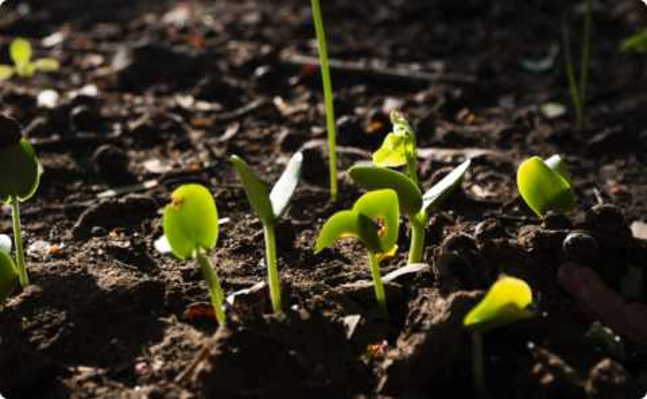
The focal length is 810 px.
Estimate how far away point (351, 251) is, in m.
0.33
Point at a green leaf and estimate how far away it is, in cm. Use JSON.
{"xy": [388, 182], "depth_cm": 27.8}
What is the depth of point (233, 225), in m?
0.36
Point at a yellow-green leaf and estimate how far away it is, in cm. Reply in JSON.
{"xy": [192, 221], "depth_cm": 25.6}
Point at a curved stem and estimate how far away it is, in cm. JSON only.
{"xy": [19, 243], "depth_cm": 29.0}
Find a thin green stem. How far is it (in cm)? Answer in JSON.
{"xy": [572, 73], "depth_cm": 45.0}
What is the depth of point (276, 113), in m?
0.49
